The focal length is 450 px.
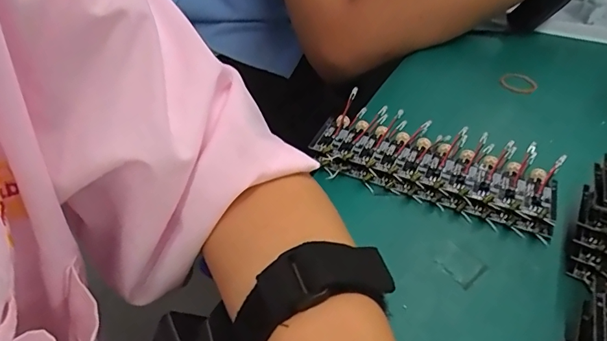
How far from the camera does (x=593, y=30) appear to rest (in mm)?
526

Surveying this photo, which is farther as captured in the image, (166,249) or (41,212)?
(166,249)

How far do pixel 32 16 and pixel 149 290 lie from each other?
0.446 feet

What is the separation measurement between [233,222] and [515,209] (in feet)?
0.602

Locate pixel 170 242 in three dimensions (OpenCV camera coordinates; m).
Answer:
(-0.063, 0.034, 0.215)

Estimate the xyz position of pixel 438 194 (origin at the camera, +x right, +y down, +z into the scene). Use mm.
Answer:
(89, 16, 298)

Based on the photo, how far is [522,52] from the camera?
521 mm

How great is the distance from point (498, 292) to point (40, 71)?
0.831 ft

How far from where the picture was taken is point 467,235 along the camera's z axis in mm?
286

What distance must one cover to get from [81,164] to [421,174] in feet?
0.677

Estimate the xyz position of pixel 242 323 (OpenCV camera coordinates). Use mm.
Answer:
(-24, 60, 177)

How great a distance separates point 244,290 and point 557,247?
7.43 inches

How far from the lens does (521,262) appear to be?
26.9cm

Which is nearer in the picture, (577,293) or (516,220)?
(577,293)

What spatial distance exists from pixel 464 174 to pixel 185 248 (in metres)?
0.194

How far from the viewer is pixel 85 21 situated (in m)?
0.169

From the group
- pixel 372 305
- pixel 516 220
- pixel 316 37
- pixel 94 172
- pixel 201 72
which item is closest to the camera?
pixel 372 305

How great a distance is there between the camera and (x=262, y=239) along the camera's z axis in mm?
205

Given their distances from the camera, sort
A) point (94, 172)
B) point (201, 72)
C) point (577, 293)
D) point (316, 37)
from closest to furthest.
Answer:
point (94, 172), point (201, 72), point (577, 293), point (316, 37)

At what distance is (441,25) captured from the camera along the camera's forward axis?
507 millimetres

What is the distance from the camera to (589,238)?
258mm

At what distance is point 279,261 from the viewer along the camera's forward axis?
0.578 feet
